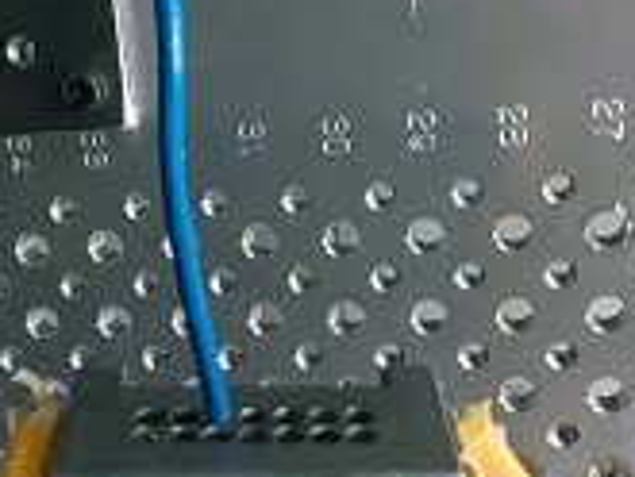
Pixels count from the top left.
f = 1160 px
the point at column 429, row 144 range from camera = 26.9 centimetres.
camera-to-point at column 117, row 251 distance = 29.1 centimetres.
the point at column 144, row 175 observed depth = 28.2 centimetres.
